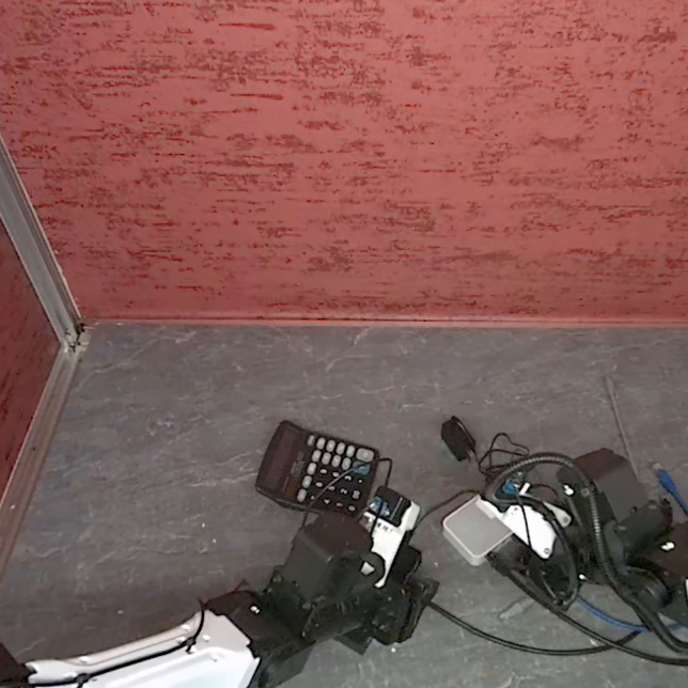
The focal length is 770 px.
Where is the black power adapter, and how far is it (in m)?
(455, 435), 1.062 m
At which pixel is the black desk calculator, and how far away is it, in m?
(302, 467), 1.037 m
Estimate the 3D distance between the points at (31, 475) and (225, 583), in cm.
35.3
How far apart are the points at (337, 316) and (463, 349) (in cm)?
22.1
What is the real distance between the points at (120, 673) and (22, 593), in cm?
52.5
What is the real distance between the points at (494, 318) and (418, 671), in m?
0.607
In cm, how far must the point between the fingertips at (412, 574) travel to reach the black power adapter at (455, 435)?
25.0
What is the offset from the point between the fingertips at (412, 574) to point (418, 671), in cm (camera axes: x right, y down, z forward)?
0.6, 11.7, 2.2
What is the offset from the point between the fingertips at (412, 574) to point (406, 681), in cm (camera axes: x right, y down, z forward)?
-0.7, 12.4, 1.0
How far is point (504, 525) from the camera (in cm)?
78.2
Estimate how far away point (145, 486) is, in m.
1.048
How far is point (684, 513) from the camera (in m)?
1.029
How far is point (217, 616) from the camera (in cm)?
62.3
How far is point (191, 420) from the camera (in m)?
1.115
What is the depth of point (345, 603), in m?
0.730
